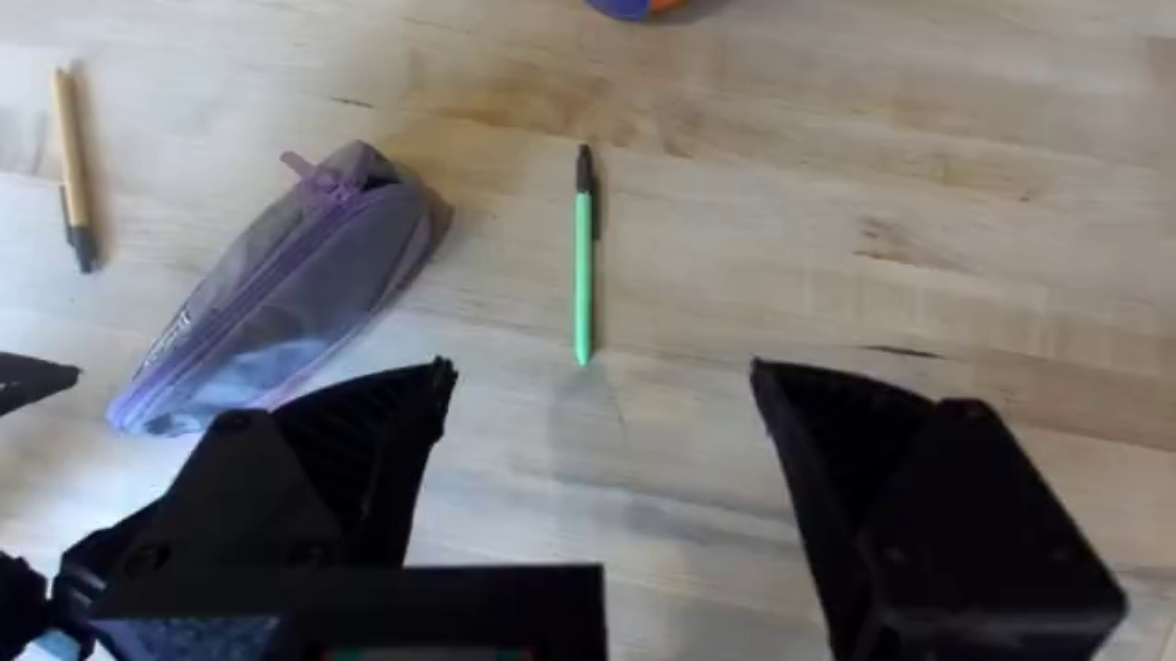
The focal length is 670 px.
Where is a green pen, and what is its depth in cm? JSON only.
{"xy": [585, 177], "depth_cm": 44.8}
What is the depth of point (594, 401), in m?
0.443
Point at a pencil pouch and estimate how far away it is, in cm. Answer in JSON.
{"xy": [333, 248], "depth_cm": 37.0}
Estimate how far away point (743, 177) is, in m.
0.451
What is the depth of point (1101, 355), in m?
0.433
